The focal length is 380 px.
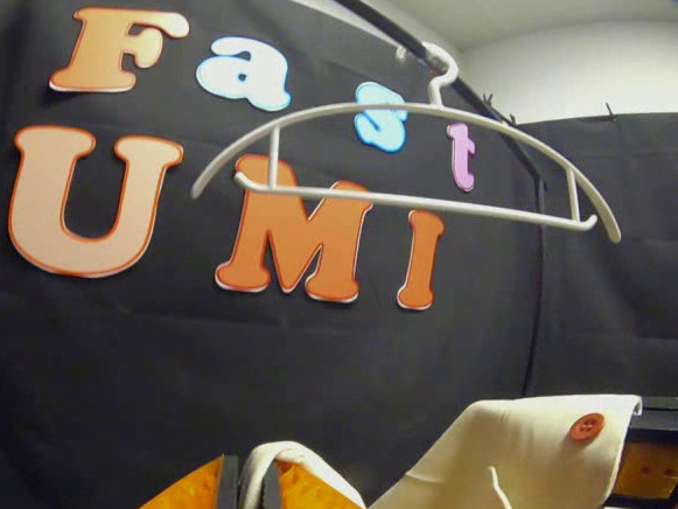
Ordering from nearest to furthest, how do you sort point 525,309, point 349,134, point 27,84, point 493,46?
point 27,84 → point 349,134 → point 525,309 → point 493,46

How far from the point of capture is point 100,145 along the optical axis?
0.55 m

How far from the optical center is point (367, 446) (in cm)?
82.8

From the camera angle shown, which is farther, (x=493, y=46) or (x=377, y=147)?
(x=493, y=46)

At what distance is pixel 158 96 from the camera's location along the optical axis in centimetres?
61.6

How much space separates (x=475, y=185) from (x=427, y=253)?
1.171ft

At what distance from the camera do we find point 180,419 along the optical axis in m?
0.60

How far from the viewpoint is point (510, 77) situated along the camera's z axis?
1834 mm

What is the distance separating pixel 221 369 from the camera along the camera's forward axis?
2.111 feet

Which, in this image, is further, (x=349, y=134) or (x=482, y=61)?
(x=482, y=61)

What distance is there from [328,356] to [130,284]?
441 millimetres

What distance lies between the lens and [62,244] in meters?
0.50

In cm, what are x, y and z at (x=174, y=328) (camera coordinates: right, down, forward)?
(-28.8, 14.9, 60.1)

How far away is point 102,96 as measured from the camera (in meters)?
0.55

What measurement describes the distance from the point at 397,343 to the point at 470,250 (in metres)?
0.35

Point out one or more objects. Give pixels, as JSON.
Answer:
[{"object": "cream garment", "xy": [518, 474]}]

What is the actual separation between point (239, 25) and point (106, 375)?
92.9 cm

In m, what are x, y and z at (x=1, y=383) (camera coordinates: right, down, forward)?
(-0.612, 0.268, 0.440)
